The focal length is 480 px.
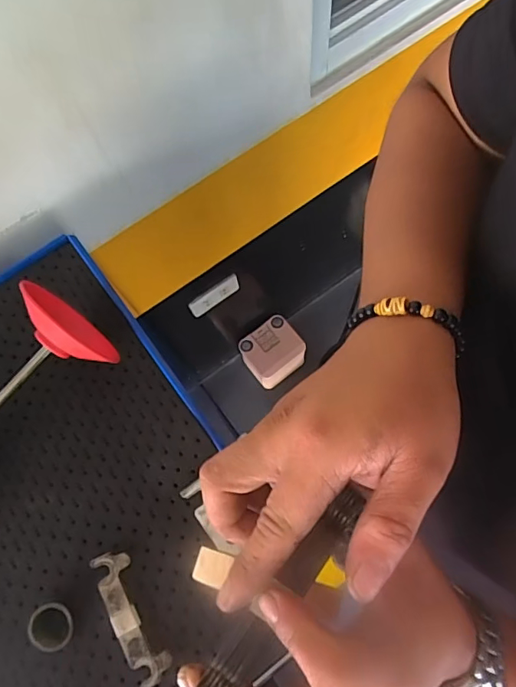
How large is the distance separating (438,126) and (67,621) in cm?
50.4

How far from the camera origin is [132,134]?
1.989 feet

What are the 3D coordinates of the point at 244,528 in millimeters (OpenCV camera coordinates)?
(-7, 91, 236)

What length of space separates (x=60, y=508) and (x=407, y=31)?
2.626ft

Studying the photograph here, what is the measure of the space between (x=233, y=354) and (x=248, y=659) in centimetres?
122.4

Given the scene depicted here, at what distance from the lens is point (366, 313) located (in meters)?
0.261

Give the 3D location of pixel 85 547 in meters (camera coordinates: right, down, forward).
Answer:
(-0.166, 0.197, 0.468)

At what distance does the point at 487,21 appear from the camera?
30.3 centimetres

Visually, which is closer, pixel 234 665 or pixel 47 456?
pixel 234 665

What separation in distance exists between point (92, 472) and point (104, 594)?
4.52 inches

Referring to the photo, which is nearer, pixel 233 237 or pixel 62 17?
pixel 62 17

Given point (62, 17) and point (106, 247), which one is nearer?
point (62, 17)

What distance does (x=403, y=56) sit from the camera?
76.5 cm

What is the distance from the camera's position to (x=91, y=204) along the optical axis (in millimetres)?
639

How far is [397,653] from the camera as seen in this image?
214 millimetres

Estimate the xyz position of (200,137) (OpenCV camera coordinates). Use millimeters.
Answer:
(-79, -286, 679)

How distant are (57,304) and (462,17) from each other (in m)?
0.757

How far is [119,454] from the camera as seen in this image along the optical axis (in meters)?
0.496

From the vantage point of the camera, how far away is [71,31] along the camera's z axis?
1.451ft

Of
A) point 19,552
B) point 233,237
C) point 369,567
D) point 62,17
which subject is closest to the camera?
point 369,567

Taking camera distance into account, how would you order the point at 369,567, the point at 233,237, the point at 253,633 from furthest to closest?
1. the point at 233,237
2. the point at 253,633
3. the point at 369,567

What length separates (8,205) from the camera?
1.841ft

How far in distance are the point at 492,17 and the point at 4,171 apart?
47.6 cm
